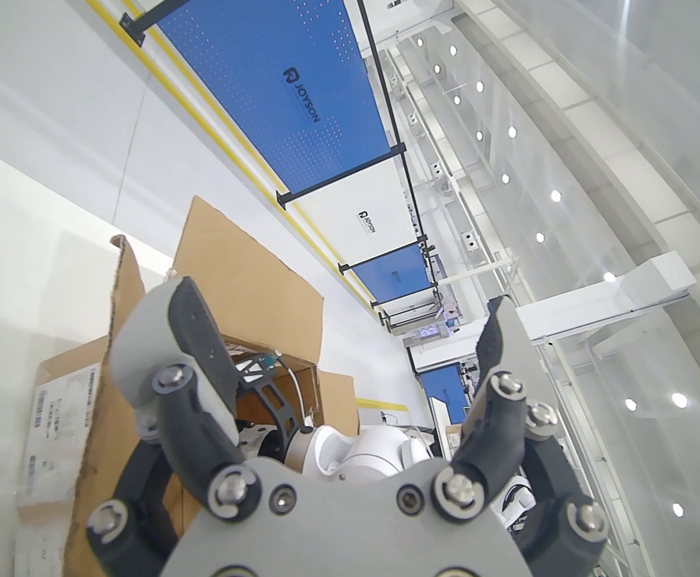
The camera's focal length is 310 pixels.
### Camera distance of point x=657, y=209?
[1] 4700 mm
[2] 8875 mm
1

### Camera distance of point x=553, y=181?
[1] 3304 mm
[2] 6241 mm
2

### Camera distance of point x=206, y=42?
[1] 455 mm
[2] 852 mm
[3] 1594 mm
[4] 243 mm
3

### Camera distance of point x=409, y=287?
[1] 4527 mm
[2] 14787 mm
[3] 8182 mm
1

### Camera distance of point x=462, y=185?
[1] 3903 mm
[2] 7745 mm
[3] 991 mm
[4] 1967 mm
2

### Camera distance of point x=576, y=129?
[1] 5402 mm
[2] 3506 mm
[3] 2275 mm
1

